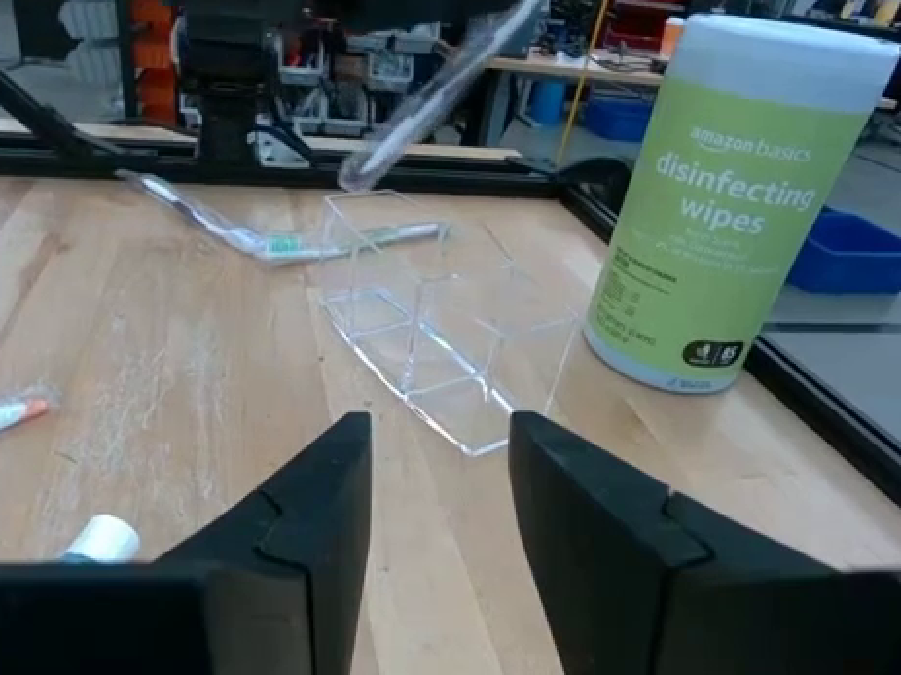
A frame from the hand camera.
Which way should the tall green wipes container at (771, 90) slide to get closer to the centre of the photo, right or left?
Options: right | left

left

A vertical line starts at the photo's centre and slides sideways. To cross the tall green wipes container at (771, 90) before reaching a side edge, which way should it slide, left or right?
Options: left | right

right

